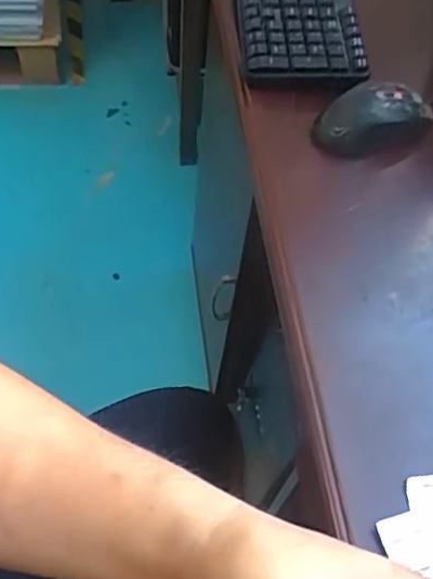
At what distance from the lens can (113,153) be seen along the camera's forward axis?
1.559 m

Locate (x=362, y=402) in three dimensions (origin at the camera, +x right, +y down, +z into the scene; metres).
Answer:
(0.109, 0.085, 0.461)

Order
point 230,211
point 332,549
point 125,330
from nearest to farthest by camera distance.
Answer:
point 332,549 → point 230,211 → point 125,330

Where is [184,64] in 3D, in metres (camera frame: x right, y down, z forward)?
(-0.065, -0.450, 1.315)

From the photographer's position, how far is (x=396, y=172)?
59.1cm

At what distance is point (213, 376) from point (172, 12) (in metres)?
0.795

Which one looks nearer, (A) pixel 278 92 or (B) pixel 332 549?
(B) pixel 332 549

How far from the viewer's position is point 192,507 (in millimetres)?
250

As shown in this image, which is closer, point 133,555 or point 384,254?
point 133,555

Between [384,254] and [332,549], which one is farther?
[384,254]

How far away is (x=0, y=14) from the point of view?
4.519 ft

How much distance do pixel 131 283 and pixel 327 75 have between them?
3.806 feet

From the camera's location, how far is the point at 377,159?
598mm

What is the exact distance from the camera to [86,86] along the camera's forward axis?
59.86 inches

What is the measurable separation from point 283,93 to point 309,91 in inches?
0.98

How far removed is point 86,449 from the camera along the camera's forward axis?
0.883ft

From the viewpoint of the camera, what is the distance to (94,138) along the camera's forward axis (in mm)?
1549

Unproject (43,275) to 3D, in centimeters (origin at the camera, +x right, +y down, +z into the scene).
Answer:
(-46.5, -3.3, 168.6)

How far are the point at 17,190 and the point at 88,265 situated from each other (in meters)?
0.258

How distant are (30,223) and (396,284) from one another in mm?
1308

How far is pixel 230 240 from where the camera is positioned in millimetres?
1467

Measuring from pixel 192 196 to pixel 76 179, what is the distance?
319mm

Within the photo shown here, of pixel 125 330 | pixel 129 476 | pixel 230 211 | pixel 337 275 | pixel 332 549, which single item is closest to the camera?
pixel 332 549
